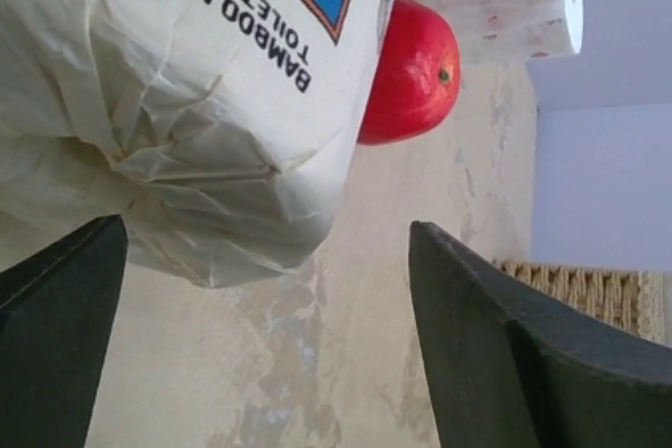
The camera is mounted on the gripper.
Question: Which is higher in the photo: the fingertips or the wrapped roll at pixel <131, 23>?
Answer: the wrapped roll at pixel <131, 23>

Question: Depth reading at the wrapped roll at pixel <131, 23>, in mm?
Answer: 96 millimeters

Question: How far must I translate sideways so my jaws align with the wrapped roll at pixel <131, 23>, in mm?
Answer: 18 millimeters left

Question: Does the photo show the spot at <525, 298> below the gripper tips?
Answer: yes

